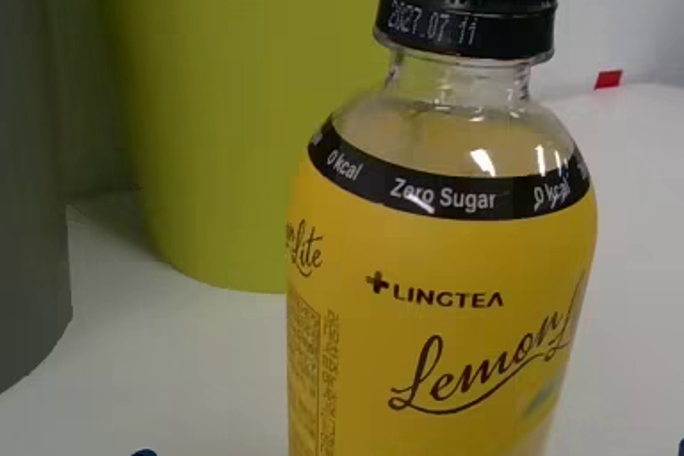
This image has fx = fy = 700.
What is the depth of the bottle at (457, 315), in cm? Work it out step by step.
Real span ≈ 5.8 cm
Endpoints: (287, 315), (579, 315)
Span in pixels = 579 - 287 = 292 px
Depth = focal length · real span / span in pixels = 700 · 5.8 / 292 = 13.9 cm
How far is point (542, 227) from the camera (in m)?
0.119
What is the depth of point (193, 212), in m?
0.352
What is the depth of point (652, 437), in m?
0.306
